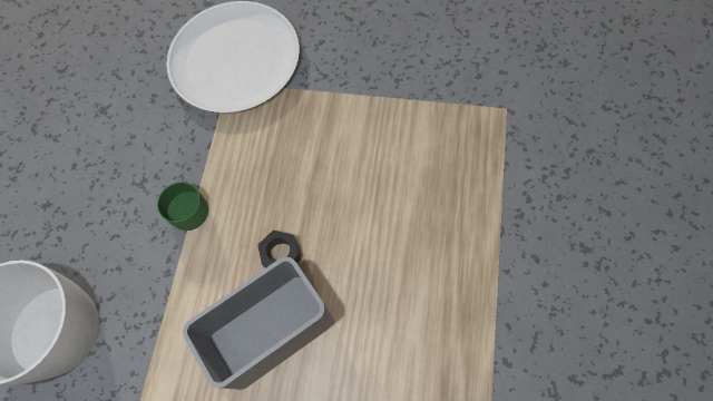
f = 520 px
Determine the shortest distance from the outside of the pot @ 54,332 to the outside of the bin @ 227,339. 11cm.
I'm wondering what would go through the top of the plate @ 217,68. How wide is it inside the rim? 16cm.
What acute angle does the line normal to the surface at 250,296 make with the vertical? 90°.
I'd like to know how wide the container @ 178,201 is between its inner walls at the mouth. 4cm.
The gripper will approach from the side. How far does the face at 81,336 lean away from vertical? 7°.
